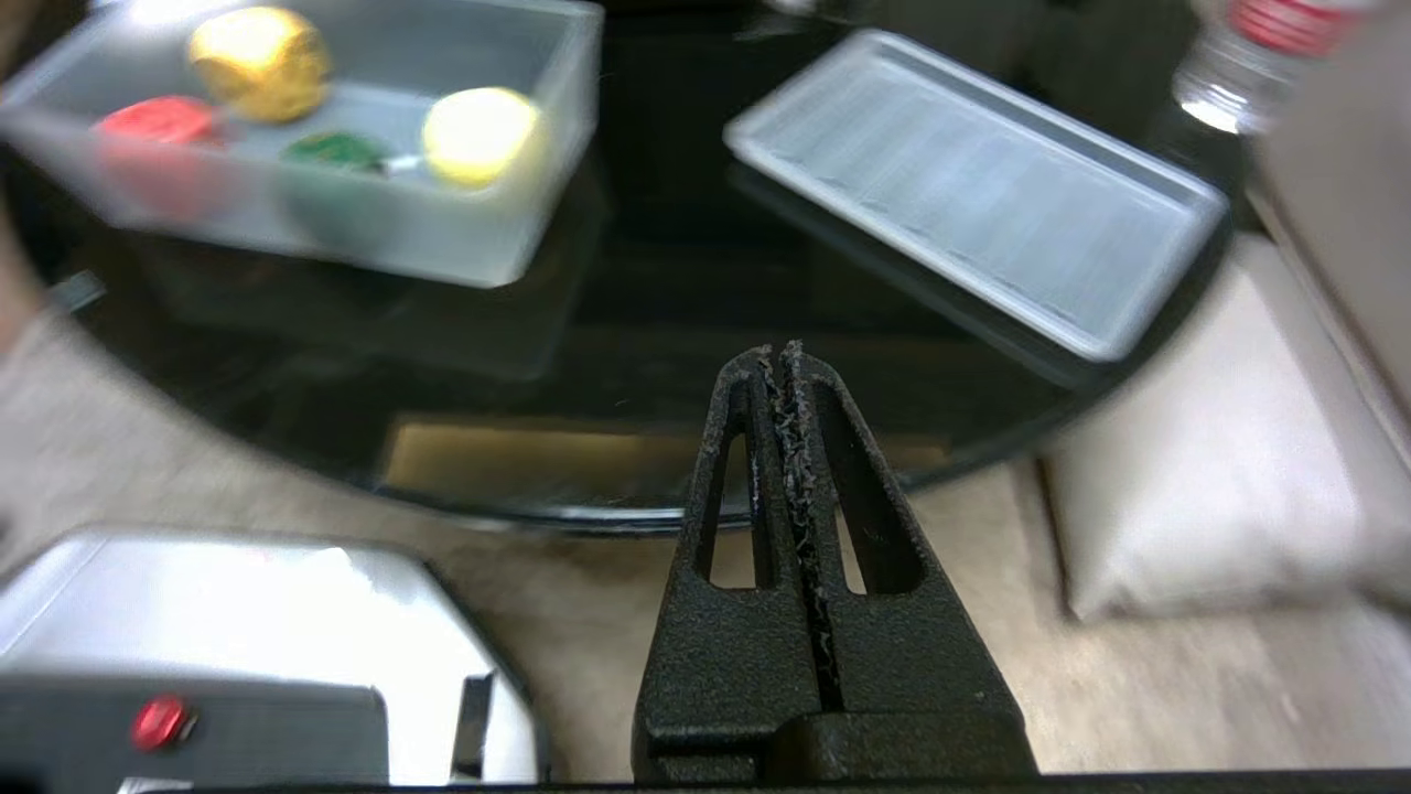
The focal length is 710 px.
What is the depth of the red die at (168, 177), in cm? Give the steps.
Physical size ≈ 6.8 cm
Edges: (149, 99), (179, 221)
Size in the image = √((179 − 149)² + (221 − 99)²) = 126 px
Depth = focal length × physical size / size in the image = 710 × 6.8 / 126 = 38.3 cm
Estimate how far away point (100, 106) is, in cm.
39.2
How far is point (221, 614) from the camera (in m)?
0.457
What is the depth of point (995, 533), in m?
0.782
